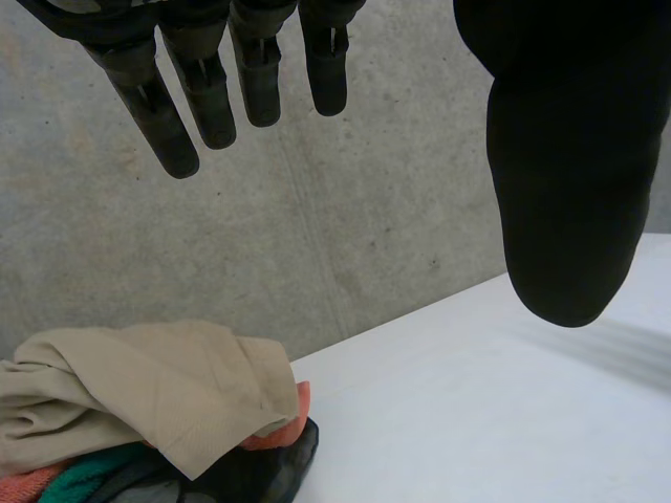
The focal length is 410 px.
[request] The surface at (427, 139) from the surface at (417, 414), distance?
[reply] roughly 517 mm
[request] how much deeper in the frame is the surface at (35, 65) than the surface at (466, 436)
[reply] Roughly 173 mm farther from the camera.
[request] distance the surface at (529, 441) and the surface at (466, 436)
[reply] approx 59 mm
